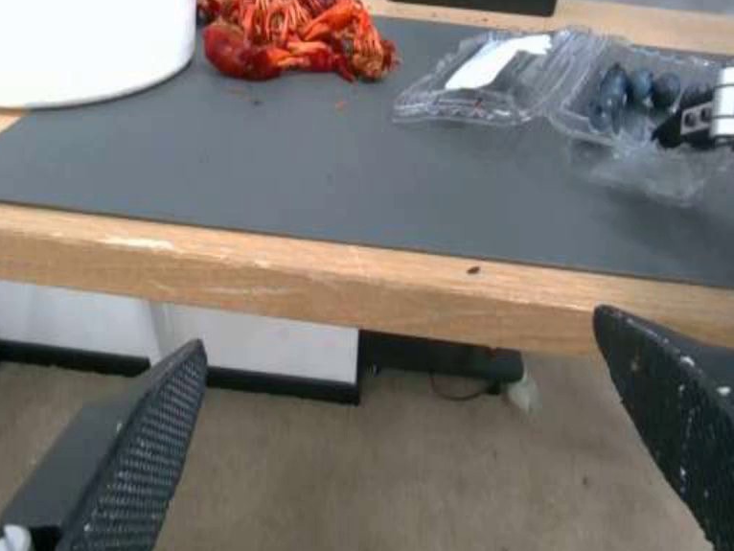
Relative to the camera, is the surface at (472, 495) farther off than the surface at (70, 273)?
Yes.
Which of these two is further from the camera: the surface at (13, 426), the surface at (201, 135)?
The surface at (13, 426).
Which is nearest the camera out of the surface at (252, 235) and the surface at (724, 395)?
The surface at (724, 395).
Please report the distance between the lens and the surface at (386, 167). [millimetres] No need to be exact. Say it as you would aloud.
Two hundred seventy-three millimetres.
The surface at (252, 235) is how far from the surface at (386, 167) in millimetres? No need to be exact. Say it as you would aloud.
Ninety-two millimetres.
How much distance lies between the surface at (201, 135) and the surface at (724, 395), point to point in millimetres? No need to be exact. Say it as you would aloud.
Two hundred seventy-two millimetres.
